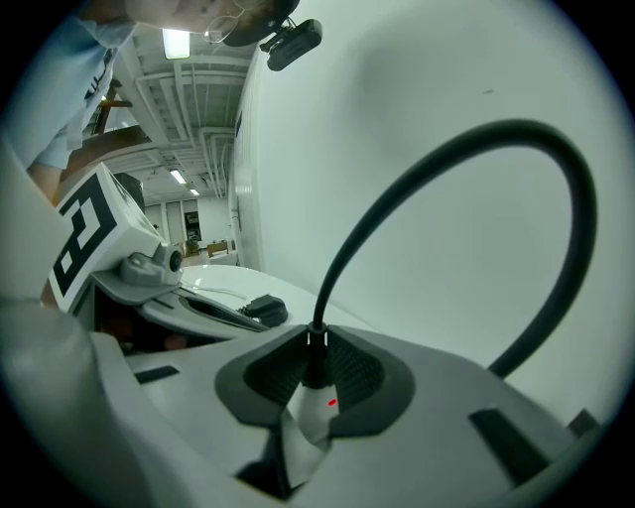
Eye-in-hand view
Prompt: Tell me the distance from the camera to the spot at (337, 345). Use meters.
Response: 0.08 m

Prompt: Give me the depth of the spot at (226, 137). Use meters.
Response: 1.39 m

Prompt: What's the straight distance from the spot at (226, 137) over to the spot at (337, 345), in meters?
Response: 2.26 m

